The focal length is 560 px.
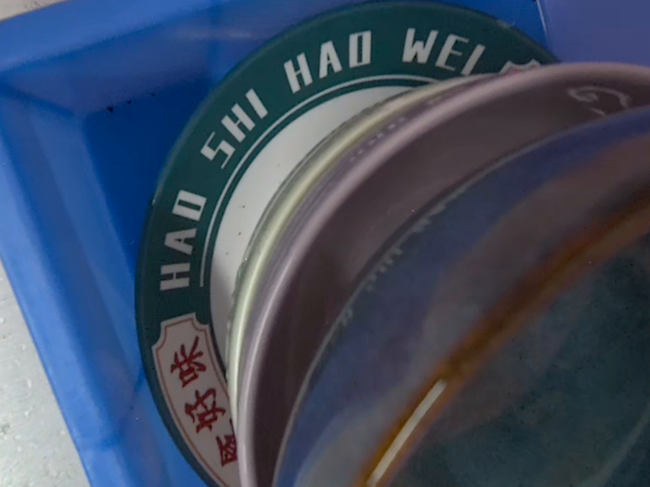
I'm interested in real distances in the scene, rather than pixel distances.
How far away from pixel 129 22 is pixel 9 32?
3.0 centimetres

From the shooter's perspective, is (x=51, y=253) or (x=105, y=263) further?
(x=105, y=263)

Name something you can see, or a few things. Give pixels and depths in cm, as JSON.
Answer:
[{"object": "plate", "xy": [209, 160], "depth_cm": 19.9}]

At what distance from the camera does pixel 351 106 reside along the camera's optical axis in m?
0.217

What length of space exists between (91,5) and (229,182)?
3.13 inches

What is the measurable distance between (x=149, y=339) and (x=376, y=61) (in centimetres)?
12.6

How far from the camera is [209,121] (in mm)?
194

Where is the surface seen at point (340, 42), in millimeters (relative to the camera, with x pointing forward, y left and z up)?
(202, -5, 69)

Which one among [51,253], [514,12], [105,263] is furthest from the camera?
[514,12]

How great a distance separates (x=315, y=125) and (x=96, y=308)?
0.329 feet

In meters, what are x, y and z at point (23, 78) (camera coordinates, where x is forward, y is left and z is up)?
(0.148, 0.083, 0.043)

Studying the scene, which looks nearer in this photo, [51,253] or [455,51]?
[51,253]

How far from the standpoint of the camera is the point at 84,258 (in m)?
0.174

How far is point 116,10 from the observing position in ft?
0.463

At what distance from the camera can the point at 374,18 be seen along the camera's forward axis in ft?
0.658

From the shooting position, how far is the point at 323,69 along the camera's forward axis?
0.205 m

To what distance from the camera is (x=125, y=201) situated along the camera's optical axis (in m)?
0.233

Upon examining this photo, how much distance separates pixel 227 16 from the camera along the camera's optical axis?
0.523 ft
